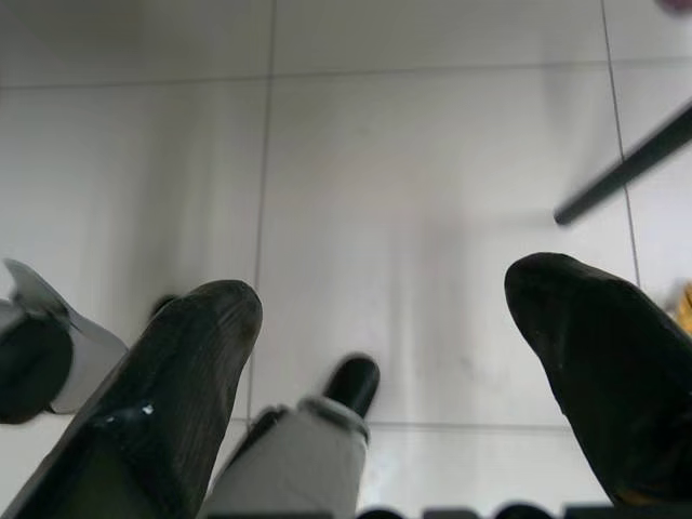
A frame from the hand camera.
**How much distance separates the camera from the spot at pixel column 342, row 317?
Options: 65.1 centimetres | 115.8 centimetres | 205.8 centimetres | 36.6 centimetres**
65.1 centimetres

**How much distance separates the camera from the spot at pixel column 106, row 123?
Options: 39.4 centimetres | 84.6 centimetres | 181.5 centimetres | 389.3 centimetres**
84.6 centimetres

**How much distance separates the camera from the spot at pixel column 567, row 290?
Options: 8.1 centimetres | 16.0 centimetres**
8.1 centimetres

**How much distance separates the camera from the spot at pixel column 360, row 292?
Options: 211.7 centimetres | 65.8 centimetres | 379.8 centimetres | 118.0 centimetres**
65.8 centimetres

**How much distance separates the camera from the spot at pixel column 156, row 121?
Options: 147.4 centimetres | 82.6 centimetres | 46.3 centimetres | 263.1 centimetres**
82.6 centimetres

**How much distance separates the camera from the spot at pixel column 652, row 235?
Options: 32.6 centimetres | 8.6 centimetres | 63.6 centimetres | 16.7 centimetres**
63.6 centimetres

